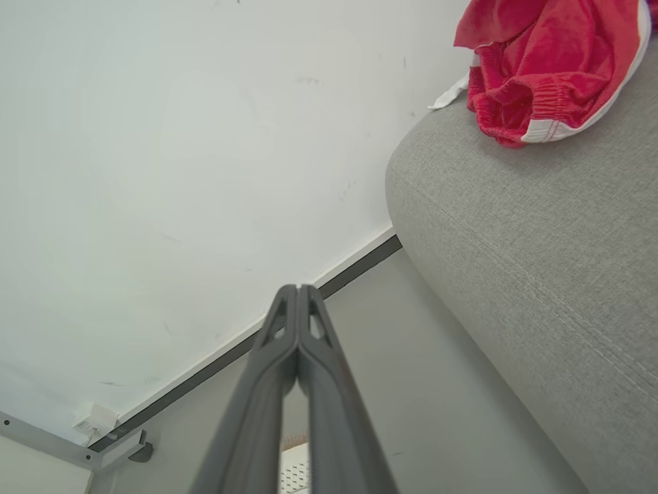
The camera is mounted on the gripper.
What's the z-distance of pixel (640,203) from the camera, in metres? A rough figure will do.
0.20 m
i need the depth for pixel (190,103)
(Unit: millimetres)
607 mm
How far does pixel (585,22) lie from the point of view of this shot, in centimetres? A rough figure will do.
23 cm
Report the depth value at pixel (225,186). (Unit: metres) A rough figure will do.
0.69 m
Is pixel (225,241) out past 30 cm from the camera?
Yes
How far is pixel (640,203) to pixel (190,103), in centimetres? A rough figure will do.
64 cm
